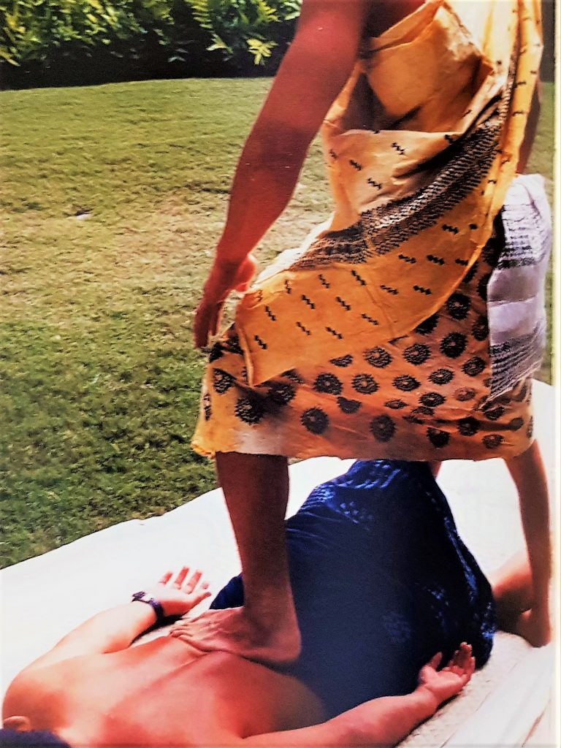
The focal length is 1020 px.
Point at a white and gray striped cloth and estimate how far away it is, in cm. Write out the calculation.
Position in the image: (520, 285)
Edge pixels: (506, 391), (530, 174)
Size in pixels = √((530 - 506)² + (391 - 174)²) = 218 px
Actual size ≈ 44.0 cm
Distance = focal length · actual size / size in pixels = 1020 · 44.0 / 218 = 205.9 cm
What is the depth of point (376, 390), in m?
2.080
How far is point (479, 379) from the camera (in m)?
2.058
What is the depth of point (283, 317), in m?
2.037
